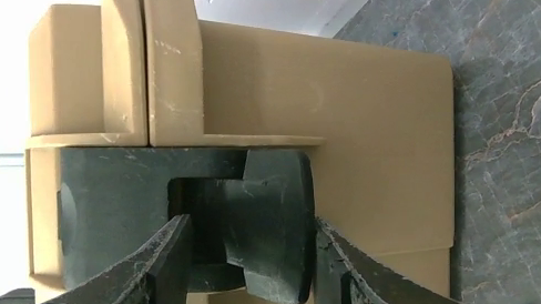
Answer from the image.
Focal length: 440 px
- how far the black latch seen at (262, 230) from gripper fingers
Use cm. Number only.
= 1.0
